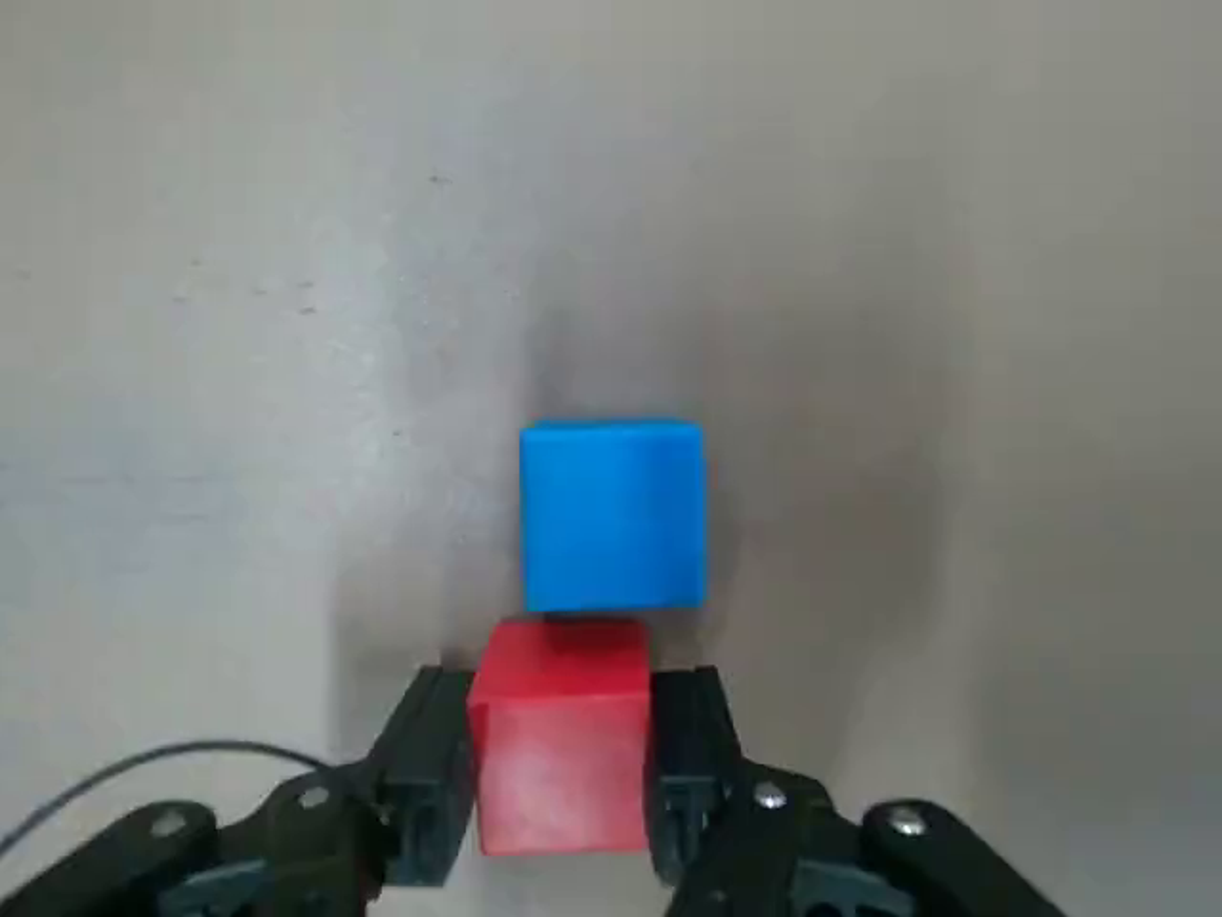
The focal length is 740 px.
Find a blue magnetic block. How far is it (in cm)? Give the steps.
Pixel: (613, 488)
Edges: (610, 421), (616, 608)
Apparent size = sqrt((616 - 610)**2 + (608 - 421)**2) = 187 px
Actual size ~ 3.6 cm
Depth = focal length * actual size / apparent size = 740 * 3.6 / 187 = 14.2 cm
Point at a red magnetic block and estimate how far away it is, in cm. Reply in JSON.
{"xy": [558, 702], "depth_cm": 12.9}
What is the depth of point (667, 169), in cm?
16.5
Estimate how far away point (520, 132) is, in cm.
16.3
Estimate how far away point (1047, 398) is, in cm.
17.6
